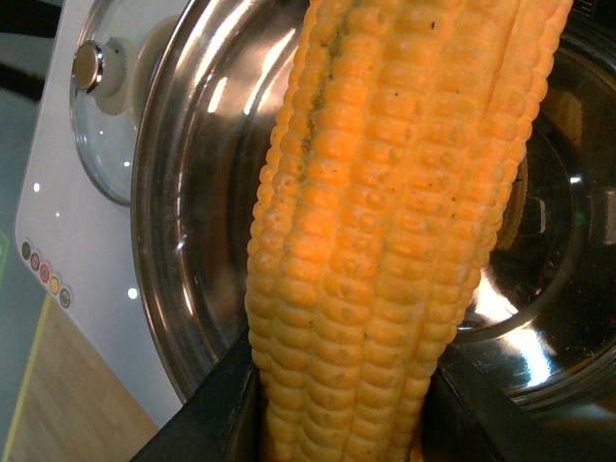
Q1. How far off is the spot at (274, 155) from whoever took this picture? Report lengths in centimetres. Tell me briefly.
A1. The depth of the spot at (274, 155) is 7.5 cm.

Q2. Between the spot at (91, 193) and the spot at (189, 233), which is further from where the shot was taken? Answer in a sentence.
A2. In terms of distance to the camera, between the spot at (189, 233) and the spot at (91, 193) the larger belongs to the spot at (91, 193).

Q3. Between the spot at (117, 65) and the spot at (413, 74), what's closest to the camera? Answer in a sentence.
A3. Between the spot at (117, 65) and the spot at (413, 74), the one that comes first in depth is the spot at (413, 74).

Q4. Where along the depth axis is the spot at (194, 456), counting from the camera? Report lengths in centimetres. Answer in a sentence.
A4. In camera coordinates, the spot at (194, 456) has a depth of 5.7 cm.

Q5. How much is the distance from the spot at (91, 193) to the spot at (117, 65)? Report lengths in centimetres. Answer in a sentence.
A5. The straight-line distance between the spot at (91, 193) and the spot at (117, 65) is 17.1 cm.

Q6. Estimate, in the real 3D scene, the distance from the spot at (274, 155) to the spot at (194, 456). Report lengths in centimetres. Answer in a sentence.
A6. As the crow flies, the spot at (274, 155) to the spot at (194, 456) is 5.1 cm.

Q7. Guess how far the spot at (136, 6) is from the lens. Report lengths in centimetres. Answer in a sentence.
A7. The distance between the lens and the spot at (136, 6) is 38.7 cm.

